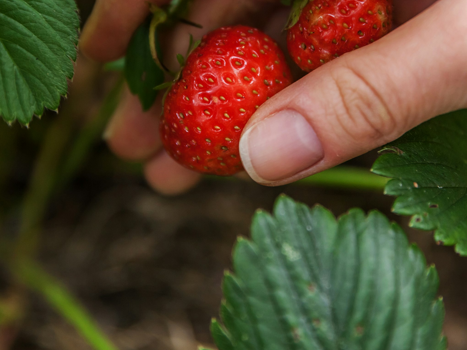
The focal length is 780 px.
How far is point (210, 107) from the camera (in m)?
0.170
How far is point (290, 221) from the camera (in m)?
0.164
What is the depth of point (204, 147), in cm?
17.3
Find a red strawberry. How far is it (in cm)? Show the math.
Location: (221, 97)
Edges: (182, 164), (259, 30)
Span in pixels = √((259 - 182)² + (164 - 30)²) = 155 px
Real span ≈ 3.4 cm
Depth = focal length · real span / span in pixels = 780 · 3.4 / 155 = 17.1 cm
